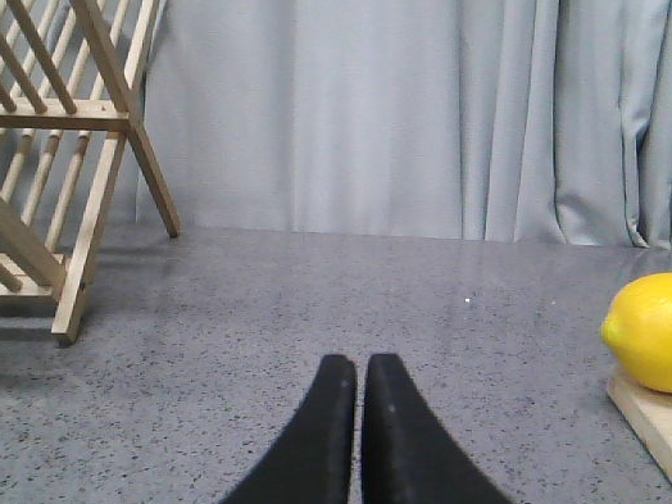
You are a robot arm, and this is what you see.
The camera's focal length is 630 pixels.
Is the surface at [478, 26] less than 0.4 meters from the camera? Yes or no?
No.
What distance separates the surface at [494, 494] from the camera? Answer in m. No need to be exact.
Roughly 0.07 meters.
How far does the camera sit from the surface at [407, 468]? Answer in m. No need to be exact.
Roughly 0.08 meters.
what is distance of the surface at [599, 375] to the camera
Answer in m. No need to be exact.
Roughly 0.40 meters.
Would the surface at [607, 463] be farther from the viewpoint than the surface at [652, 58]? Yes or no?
No.
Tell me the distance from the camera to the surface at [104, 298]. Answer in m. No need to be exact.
Roughly 0.51 meters.
